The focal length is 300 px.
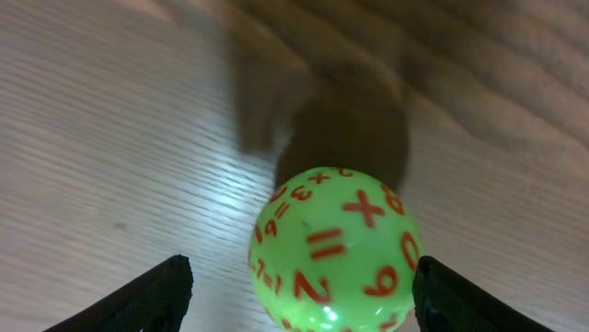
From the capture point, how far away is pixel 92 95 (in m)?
0.130

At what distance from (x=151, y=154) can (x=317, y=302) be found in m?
0.101

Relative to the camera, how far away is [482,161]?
14.0 centimetres

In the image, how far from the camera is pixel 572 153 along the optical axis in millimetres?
138

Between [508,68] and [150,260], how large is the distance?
0.195 metres

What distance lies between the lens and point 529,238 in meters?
0.154

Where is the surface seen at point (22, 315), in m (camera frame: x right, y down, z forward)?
(-0.160, 0.087, 0.174)

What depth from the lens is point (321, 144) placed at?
0.451 feet

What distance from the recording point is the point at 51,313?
6.81 inches

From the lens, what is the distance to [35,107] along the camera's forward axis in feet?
0.433

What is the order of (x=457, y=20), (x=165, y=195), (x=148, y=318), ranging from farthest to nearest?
(x=165, y=195) > (x=457, y=20) > (x=148, y=318)

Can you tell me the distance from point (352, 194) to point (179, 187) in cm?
8.8

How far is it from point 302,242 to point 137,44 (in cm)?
10.5

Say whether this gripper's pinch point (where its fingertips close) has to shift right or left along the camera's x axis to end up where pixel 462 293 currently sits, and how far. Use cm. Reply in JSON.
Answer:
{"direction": "right", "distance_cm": 4.0}

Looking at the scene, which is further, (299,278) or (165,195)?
(165,195)

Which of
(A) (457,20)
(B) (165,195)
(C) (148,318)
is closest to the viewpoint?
(C) (148,318)

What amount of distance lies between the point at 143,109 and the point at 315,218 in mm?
93

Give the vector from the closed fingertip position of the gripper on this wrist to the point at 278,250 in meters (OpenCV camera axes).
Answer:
(-0.005, -0.006, 0.002)

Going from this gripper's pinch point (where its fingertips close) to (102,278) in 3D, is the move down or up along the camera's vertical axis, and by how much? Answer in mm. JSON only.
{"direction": "down", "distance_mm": 28}

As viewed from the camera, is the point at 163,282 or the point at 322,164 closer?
the point at 163,282

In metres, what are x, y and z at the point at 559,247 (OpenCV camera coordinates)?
(0.138, 0.043, 0.156)

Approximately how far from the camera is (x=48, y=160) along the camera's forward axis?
0.462 ft

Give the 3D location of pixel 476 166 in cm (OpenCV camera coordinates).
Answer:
(8.5, 0.0, 14.0)

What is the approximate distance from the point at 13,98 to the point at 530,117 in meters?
0.230

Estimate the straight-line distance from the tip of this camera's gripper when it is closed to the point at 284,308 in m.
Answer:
0.012

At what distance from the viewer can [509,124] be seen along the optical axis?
0.133 m

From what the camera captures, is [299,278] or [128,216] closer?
[299,278]
